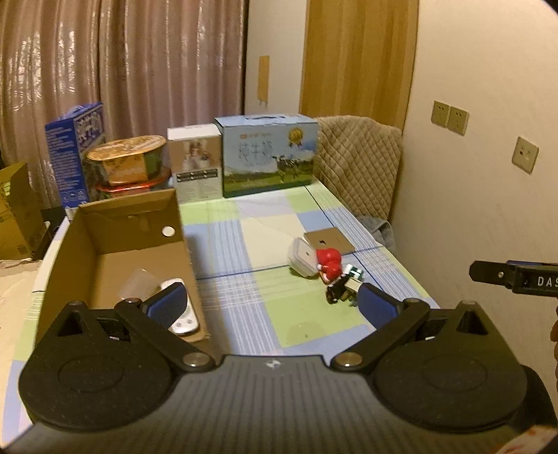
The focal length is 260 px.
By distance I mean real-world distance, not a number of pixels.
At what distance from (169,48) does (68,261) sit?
1.378 m

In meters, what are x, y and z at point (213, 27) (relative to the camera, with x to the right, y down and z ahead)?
(-0.346, -1.131, 1.188)

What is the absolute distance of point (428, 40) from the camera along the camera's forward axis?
0.710m

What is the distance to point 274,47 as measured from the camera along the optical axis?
91.1cm

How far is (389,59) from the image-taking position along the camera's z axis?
2.576ft

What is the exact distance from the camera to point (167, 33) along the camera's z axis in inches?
43.89

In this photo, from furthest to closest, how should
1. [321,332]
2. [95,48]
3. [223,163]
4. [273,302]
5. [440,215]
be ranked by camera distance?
[95,48] > [440,215] > [223,163] > [273,302] > [321,332]

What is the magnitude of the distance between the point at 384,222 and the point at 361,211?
10.5 cm

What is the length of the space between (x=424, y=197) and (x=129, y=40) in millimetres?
1707

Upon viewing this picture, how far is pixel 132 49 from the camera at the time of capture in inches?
42.75

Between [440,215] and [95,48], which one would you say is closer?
[440,215]

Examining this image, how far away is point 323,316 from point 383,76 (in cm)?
88.7

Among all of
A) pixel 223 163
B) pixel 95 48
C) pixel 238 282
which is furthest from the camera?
pixel 95 48

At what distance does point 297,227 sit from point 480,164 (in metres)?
0.681

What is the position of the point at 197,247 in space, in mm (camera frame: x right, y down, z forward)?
(-161, 55, 538)

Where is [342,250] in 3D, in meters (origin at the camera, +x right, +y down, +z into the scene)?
(0.148, 0.063, 0.542)

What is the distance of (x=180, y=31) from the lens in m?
1.140

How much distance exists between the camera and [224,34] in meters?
1.252

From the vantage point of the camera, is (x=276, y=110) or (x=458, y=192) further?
(x=276, y=110)

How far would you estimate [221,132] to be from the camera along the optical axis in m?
0.616

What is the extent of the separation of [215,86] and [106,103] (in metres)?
0.668

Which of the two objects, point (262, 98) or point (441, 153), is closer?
point (441, 153)

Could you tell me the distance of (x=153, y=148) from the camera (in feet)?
1.780
